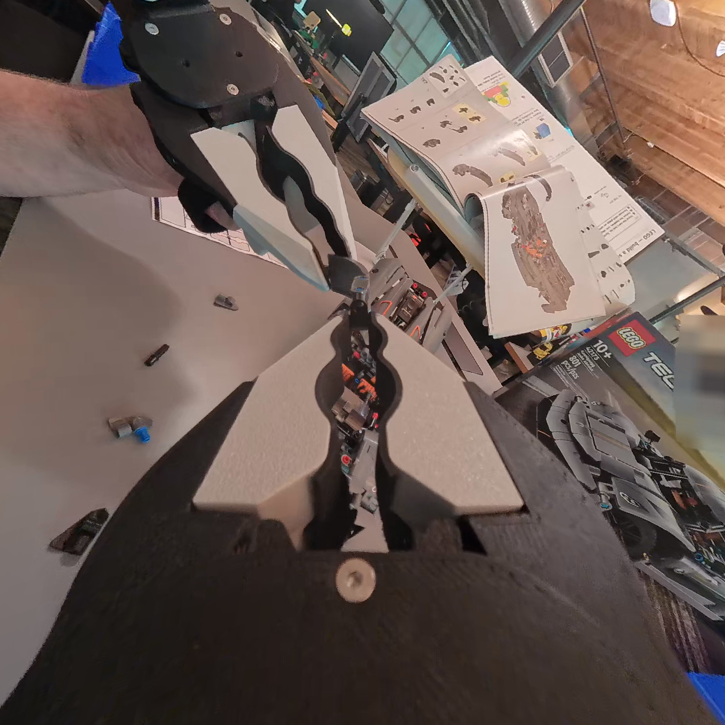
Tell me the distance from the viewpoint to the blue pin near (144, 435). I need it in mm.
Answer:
207 mm
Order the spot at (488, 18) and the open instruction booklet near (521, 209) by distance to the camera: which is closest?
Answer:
The open instruction booklet near (521, 209)
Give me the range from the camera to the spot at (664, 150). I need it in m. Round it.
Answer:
4.89 m
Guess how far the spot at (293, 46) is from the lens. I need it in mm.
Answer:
4566 mm
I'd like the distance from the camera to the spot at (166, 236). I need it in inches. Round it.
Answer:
13 in
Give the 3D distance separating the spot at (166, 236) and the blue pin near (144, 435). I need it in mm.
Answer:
218 mm
